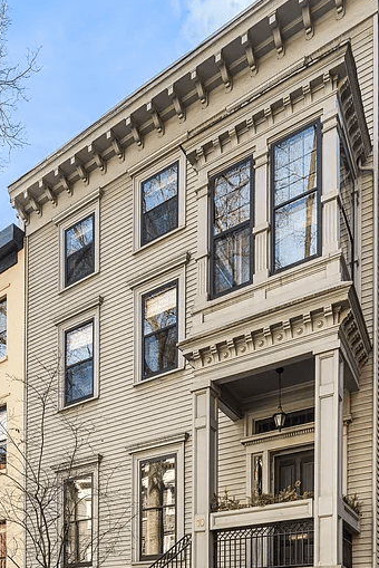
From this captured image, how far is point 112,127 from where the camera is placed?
19619mm

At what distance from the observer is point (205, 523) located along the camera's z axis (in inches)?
506

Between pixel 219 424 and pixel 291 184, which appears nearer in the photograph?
pixel 291 184

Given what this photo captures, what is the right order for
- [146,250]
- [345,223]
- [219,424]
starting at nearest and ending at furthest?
[345,223], [219,424], [146,250]

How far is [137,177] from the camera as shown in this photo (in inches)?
761

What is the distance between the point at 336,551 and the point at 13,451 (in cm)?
1253

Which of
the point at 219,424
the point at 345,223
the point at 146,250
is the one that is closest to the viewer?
the point at 345,223

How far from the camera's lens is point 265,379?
14124 mm

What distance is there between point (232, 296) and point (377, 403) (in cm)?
329

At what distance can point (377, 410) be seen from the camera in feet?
44.8

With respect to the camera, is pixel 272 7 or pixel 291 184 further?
pixel 272 7

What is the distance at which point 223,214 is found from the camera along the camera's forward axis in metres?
14.3

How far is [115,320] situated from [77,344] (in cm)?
172

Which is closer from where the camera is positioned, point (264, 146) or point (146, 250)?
point (264, 146)

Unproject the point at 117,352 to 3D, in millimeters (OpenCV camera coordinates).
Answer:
(-1762, 1669, 18733)

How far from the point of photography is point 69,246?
2118 centimetres

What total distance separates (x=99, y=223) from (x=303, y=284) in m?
8.94

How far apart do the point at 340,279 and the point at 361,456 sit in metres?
3.32

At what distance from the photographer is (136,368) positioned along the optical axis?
17993mm

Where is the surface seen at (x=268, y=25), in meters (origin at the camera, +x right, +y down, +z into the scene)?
(1.63, -5.37, 16.13)

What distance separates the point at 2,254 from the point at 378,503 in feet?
47.1

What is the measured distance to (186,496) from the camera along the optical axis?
16.0 m

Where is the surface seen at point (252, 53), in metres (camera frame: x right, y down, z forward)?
(1.35, -4.95, 16.65)
